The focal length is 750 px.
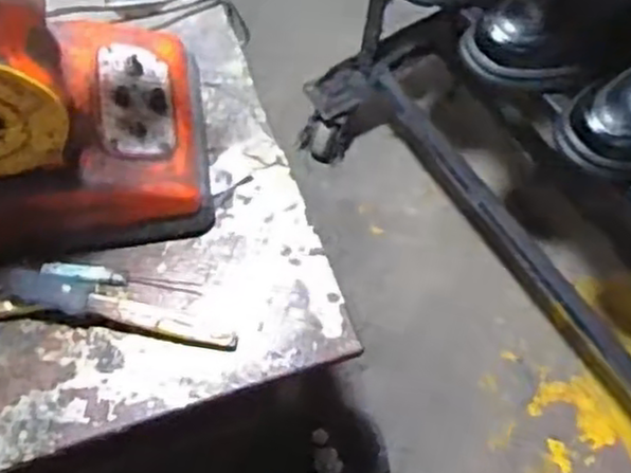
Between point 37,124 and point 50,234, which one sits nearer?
point 37,124

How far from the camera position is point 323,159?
1111 mm

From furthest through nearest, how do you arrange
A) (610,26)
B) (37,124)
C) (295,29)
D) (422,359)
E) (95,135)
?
(295,29)
(422,359)
(610,26)
(95,135)
(37,124)

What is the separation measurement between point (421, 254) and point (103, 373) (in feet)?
1.925

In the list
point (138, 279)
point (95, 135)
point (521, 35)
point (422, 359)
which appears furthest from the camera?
point (422, 359)

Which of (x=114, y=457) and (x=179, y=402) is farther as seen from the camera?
(x=114, y=457)

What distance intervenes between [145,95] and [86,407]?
0.259 metres

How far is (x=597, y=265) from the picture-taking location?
112.0 centimetres

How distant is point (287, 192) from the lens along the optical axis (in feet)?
2.185

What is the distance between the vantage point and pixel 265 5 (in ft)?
5.112

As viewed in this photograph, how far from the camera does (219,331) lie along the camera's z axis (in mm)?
605

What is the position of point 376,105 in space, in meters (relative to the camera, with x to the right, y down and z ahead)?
(0.082, -0.185, 1.066)

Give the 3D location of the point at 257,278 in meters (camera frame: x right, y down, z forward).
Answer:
(-0.050, 0.036, 0.635)

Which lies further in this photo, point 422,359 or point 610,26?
point 422,359

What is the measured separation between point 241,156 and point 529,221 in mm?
596

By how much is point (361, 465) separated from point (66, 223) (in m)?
0.472

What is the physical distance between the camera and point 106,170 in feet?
1.907

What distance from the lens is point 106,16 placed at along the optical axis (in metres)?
0.728

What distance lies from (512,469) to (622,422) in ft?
0.502

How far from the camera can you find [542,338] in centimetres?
102.6

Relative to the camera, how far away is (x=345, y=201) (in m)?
1.115

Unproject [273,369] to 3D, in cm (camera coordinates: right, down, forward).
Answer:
(-3.5, 10.7, 60.6)

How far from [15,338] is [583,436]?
71.9 centimetres
